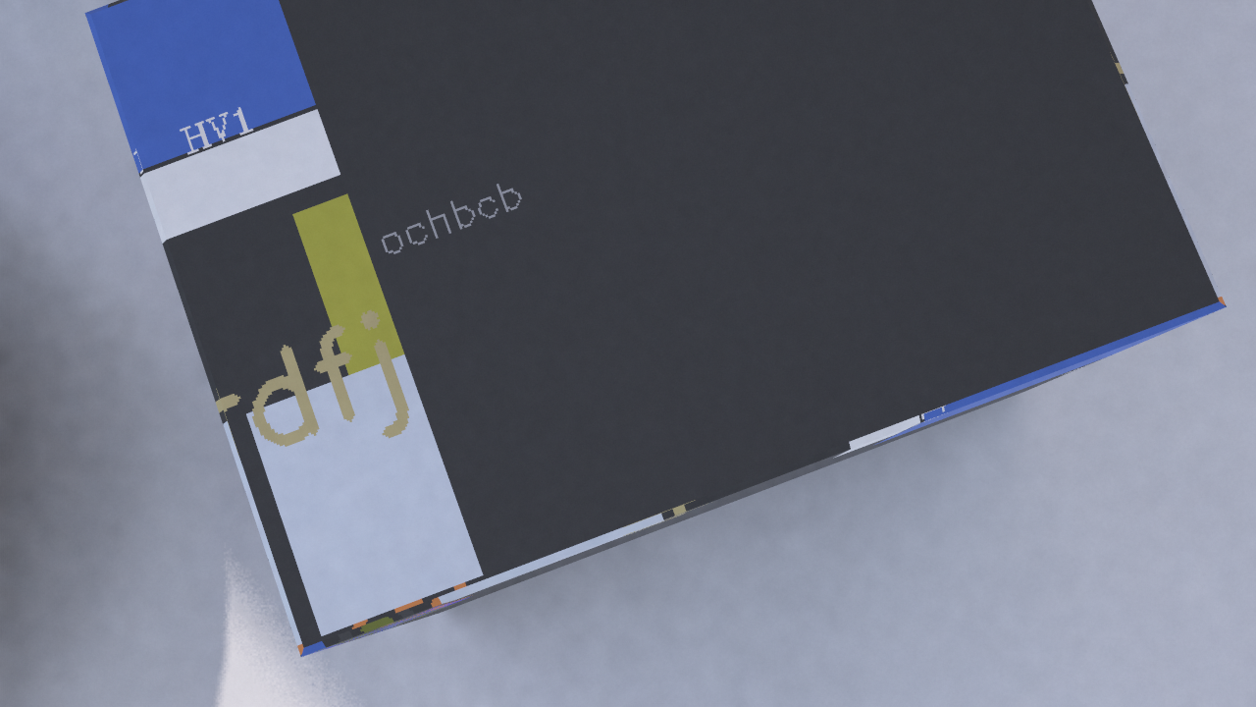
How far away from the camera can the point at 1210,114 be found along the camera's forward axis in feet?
0.827

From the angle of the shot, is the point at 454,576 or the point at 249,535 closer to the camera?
the point at 454,576

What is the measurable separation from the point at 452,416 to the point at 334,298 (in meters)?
0.019

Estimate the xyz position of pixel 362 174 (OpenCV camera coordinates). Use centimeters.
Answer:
(-3.0, -2.0, 16.0)

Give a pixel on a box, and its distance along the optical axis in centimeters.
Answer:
(619, 255), 15.8 centimeters

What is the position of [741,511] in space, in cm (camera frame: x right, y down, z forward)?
(2.0, 2.7, 24.6)

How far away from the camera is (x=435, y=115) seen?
0.526ft

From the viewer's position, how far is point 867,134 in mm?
158

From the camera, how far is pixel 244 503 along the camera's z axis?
0.249 m

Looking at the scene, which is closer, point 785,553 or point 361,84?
point 361,84

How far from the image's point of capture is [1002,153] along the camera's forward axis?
0.158 meters

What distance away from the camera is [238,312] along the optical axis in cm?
15.8

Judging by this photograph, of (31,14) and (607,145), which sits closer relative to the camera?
(607,145)

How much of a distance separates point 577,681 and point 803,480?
5.2 cm

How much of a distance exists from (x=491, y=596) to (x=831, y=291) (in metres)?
0.111

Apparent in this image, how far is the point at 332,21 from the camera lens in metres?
0.162

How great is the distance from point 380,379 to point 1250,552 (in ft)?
0.528

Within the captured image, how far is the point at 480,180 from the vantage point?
159mm
